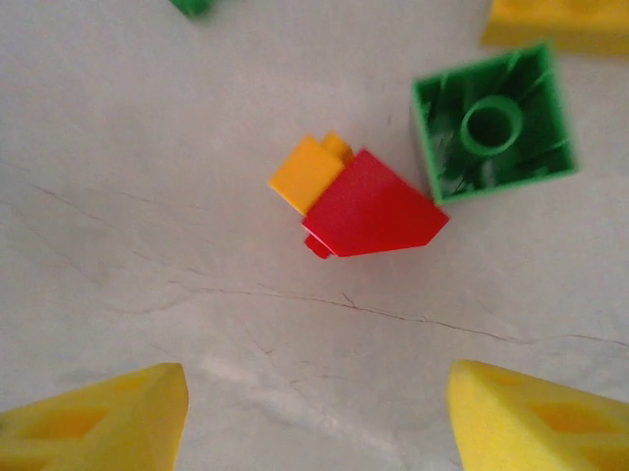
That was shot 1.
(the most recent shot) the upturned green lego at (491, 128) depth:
99 mm.
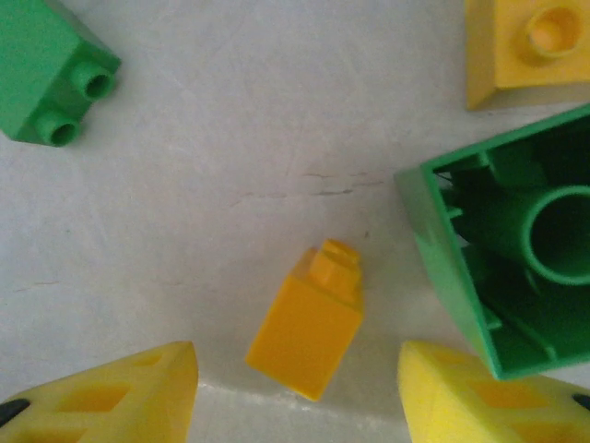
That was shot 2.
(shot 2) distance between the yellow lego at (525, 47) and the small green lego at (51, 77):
102 mm.
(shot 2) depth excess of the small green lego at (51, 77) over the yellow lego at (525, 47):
21 mm.
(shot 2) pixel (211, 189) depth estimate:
98 mm.
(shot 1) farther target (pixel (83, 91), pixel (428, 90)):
Pixel (83, 91).
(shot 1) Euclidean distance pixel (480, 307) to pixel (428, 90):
76 mm.
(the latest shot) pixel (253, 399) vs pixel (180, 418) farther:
Pixel (253, 399).
